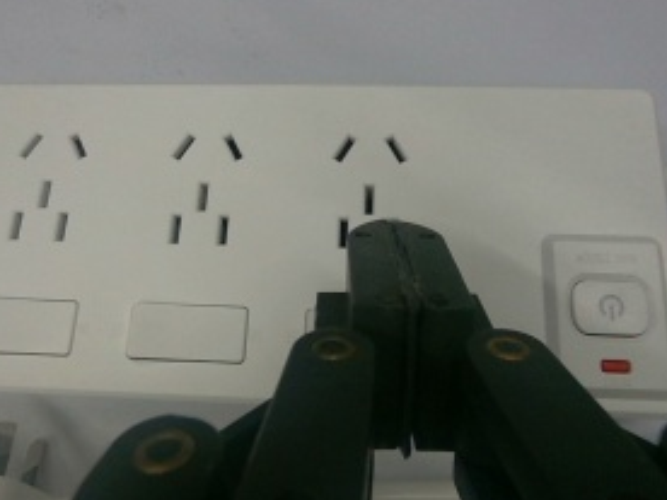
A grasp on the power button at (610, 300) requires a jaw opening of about 0.02 meters.
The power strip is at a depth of 0.14 meters.
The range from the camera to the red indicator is 0.12 meters.
